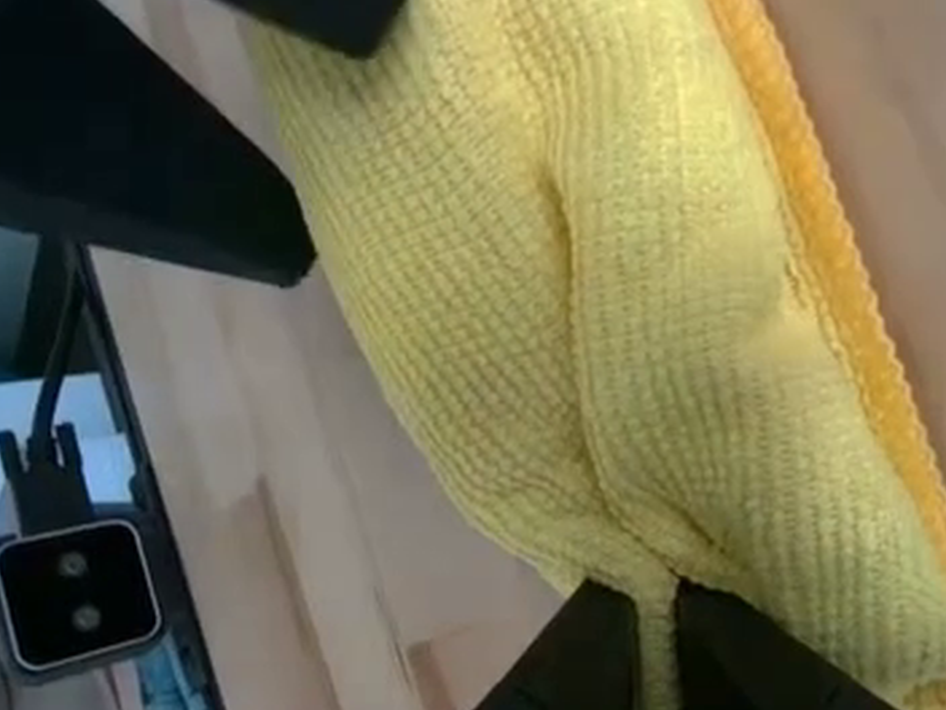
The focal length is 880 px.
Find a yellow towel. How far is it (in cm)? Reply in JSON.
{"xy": [579, 227], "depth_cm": 9.8}
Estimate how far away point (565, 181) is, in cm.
9.8
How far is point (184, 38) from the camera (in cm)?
21.4
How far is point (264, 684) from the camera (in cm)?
25.9
